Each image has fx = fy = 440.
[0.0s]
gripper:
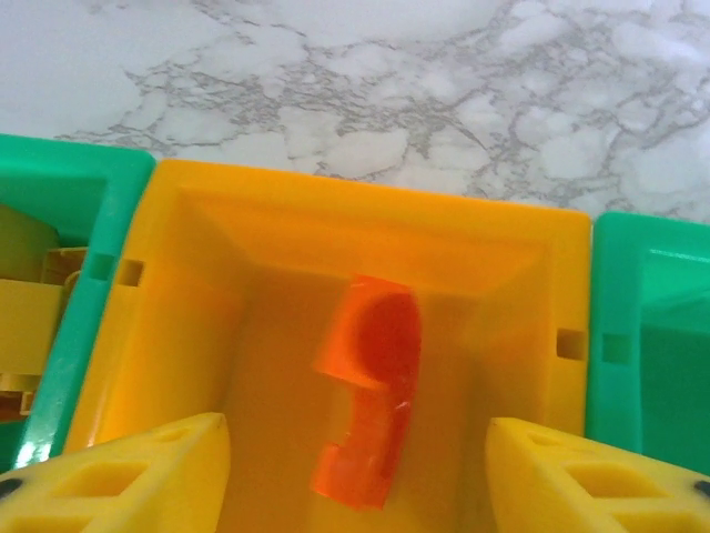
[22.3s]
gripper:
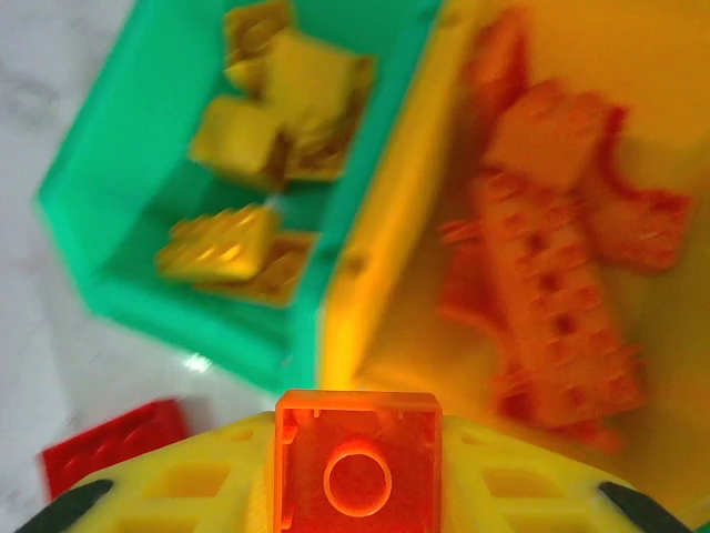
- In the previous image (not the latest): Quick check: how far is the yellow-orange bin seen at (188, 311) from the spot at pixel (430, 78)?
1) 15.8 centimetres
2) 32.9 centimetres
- 1
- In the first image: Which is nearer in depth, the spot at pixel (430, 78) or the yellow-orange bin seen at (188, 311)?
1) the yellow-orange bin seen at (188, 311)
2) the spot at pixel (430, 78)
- 1
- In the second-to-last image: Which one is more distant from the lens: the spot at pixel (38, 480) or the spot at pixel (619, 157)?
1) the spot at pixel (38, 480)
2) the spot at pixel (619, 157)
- 2
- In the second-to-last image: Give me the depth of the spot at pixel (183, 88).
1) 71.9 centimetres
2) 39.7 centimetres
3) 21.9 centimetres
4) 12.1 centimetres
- 3
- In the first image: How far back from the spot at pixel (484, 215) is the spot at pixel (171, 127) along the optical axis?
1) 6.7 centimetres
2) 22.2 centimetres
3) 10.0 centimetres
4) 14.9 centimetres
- 3
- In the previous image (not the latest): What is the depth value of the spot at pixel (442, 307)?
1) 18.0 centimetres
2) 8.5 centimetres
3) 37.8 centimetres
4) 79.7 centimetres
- 1
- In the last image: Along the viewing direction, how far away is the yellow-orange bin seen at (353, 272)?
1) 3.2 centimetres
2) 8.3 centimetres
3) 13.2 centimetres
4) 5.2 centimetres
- 3
